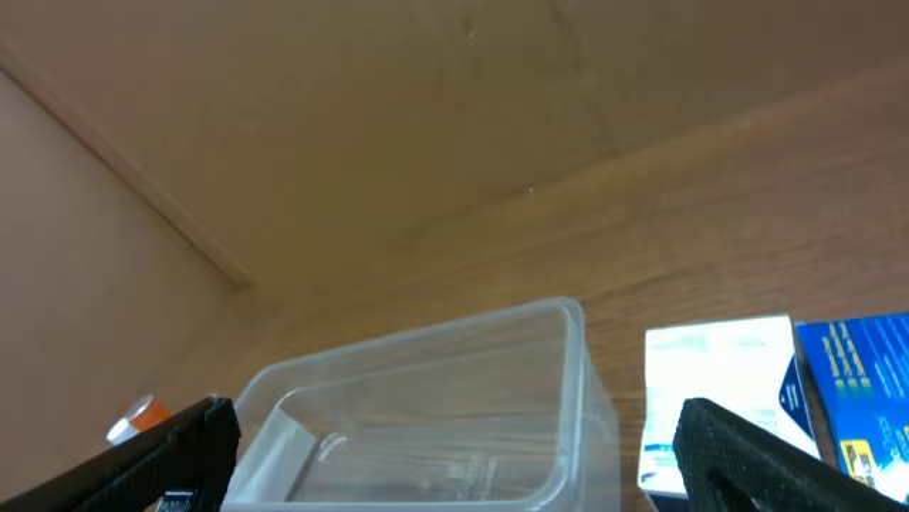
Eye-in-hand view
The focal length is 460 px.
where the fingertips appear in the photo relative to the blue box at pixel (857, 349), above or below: below
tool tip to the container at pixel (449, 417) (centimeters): 31.9
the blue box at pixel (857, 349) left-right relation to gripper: right
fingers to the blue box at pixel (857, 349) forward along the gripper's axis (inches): 5.0
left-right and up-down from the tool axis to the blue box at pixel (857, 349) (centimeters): right: 21.2, down: 7.3
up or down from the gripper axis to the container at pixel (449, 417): down
